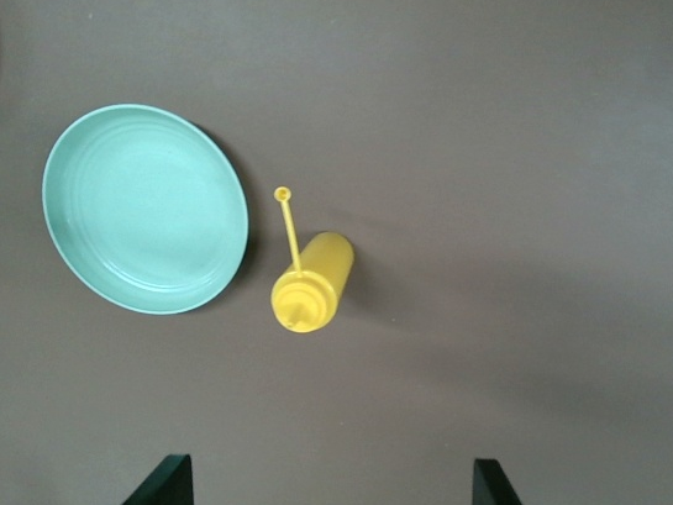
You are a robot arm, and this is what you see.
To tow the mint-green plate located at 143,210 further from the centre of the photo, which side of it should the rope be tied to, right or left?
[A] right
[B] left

B

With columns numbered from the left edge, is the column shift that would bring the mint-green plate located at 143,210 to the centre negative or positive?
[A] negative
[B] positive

B

